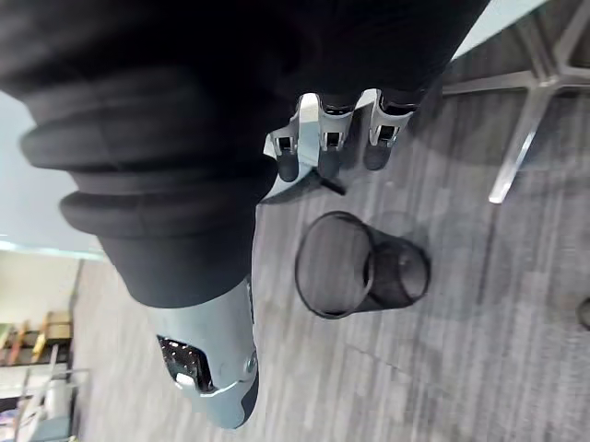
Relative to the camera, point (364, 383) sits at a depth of 31.1 inches.
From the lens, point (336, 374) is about 34.2 inches away.
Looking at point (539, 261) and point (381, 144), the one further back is point (539, 261).
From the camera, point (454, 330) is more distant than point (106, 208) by 23.4 inches.
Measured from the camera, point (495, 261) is 24.0 inches away.
